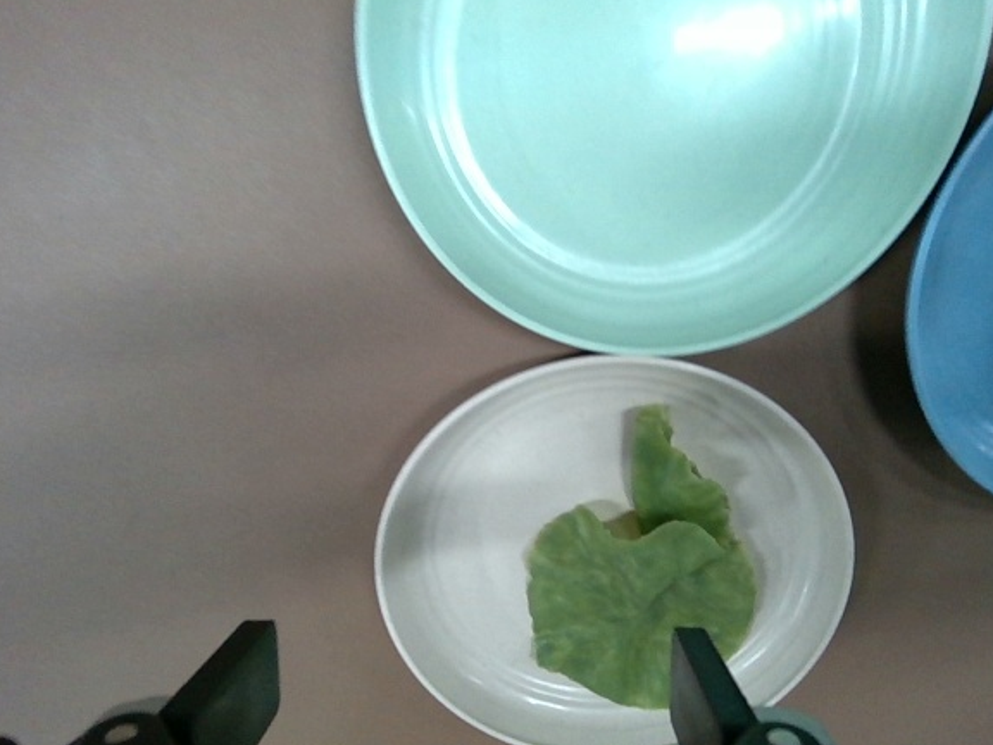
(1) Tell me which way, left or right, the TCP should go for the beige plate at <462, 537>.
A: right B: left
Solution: B
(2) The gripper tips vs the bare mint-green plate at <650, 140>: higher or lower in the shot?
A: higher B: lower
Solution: B
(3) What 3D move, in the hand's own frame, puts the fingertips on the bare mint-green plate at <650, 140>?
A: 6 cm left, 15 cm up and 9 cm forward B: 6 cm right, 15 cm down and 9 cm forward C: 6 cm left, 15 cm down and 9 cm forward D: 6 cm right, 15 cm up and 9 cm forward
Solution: D
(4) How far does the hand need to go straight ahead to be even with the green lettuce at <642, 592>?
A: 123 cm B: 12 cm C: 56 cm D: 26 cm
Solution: B
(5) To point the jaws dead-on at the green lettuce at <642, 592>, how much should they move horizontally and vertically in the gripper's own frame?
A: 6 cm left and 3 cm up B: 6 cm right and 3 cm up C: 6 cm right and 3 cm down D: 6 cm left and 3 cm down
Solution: C
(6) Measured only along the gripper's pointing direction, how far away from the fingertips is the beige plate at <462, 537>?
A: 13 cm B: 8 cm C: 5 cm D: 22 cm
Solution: A
